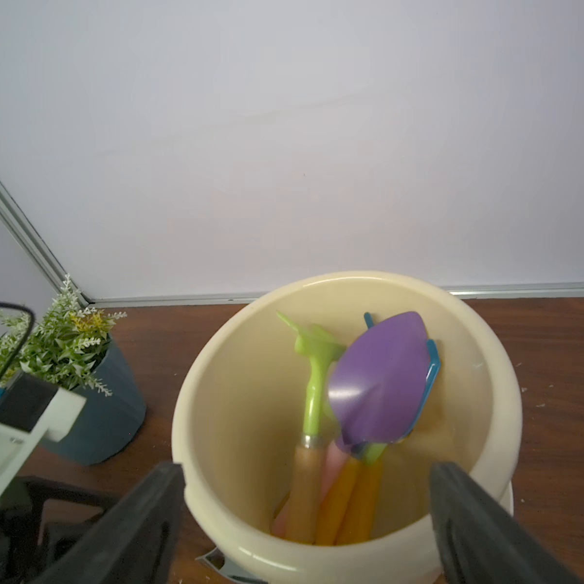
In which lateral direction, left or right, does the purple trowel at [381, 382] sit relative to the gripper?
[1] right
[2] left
1
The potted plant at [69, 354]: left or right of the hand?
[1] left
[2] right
1
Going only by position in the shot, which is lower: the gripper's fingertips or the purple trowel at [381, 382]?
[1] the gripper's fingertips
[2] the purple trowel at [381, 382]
1
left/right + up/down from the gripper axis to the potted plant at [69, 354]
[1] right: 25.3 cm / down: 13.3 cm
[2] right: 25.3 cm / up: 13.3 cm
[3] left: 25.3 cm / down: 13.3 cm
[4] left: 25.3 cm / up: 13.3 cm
3
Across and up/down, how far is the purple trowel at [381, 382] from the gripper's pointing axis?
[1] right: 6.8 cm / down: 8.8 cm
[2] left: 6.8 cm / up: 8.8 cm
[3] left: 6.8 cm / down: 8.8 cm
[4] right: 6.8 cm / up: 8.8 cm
1
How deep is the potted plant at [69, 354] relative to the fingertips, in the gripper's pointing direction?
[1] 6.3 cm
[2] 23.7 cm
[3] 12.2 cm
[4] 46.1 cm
2
